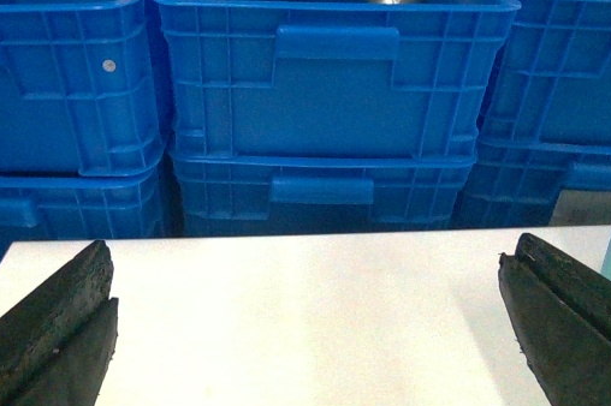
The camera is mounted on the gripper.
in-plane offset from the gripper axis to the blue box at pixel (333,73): right by 5.0 centimeters, down by 10.2 centimeters
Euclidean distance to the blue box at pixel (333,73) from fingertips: 34.7 centimeters
